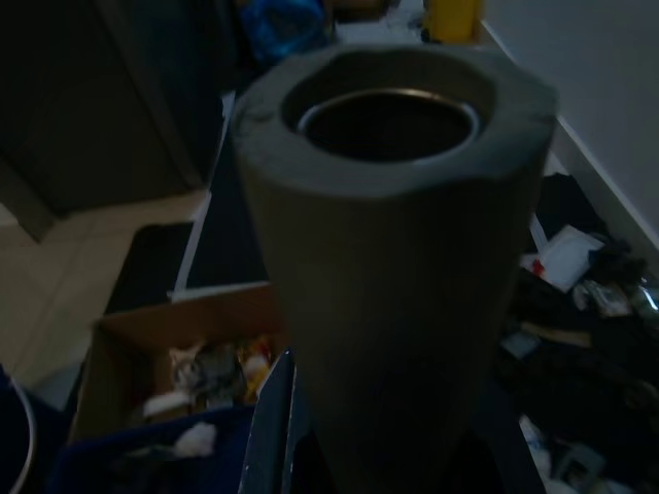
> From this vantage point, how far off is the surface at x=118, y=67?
40.5 in.
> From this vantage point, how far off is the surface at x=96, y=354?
31.4 in.
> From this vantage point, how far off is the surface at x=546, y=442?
28.7 in.
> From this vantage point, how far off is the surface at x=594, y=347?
32.9 in.
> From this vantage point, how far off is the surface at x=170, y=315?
33.3 in.
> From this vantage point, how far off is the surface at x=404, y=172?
1.5 in.
